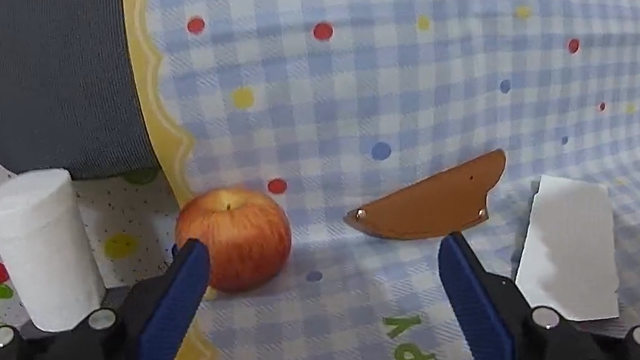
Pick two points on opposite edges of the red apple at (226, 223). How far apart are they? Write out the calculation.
Physical size ≈ 7.6 cm
Endpoints: (203, 194), (271, 278)
Size in pixels = √((271 − 203)² + (278 − 194)²) = 108 px
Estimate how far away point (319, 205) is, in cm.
30.1
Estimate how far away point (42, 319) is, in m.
0.202
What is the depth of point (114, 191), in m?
0.402
